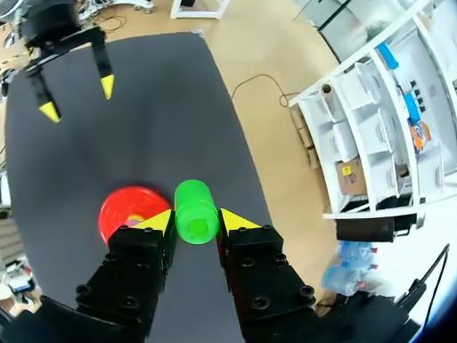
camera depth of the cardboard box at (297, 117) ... 1472 millimetres
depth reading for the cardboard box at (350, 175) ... 1188 millimetres
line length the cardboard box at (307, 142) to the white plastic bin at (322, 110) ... 307 millimetres
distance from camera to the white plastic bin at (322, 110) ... 1249 millimetres
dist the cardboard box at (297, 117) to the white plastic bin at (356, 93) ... 613 millimetres
